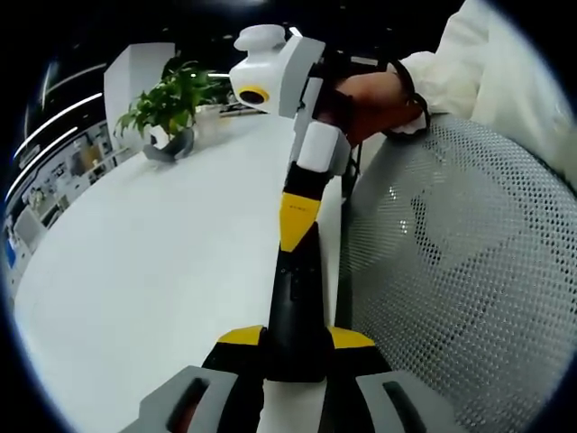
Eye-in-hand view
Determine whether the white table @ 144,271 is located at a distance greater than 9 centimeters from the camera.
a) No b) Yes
b
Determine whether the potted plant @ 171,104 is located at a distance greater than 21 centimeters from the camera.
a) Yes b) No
a
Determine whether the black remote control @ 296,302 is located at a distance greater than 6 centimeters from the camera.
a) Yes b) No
a
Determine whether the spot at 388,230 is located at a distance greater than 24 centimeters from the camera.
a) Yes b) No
b
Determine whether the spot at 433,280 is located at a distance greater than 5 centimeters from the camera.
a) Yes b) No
a
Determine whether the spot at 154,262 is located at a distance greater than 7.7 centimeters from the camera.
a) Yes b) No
a
